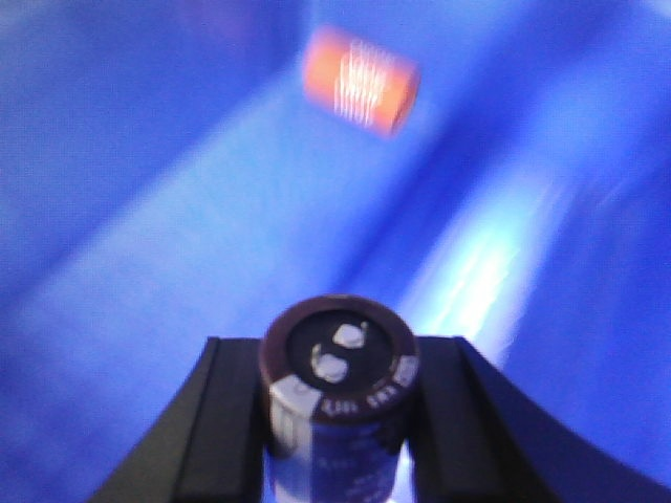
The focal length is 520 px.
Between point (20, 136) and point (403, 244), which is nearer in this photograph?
point (20, 136)

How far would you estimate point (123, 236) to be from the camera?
1.115 feet

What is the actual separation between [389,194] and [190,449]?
31.9 cm

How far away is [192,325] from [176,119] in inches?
4.81

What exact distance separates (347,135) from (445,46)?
0.301 feet

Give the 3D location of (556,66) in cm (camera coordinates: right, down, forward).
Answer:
(13.7, -10.6, 33.3)

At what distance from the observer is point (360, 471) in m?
0.091

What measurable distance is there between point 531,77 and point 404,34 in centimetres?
9.2

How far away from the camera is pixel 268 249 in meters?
0.350

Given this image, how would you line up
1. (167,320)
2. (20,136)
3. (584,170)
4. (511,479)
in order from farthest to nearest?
(584,170)
(167,320)
(20,136)
(511,479)

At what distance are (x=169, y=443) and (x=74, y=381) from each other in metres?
0.242

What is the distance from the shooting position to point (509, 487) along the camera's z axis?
0.077m

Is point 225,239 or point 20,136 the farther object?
point 225,239

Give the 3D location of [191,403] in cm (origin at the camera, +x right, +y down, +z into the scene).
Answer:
(-2.5, 2.9, 8.8)

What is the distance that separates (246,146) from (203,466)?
33.0 centimetres

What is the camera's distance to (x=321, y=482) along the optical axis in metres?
0.091

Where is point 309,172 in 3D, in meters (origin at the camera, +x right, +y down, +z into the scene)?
(-0.020, -0.044, 0.370)

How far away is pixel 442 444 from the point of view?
0.275 feet

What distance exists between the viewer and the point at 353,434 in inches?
3.27

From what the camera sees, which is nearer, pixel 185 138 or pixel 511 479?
pixel 511 479

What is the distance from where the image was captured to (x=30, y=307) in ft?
1.015

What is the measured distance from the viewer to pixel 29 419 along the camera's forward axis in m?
0.275

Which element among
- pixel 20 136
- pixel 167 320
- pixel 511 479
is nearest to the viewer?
pixel 511 479
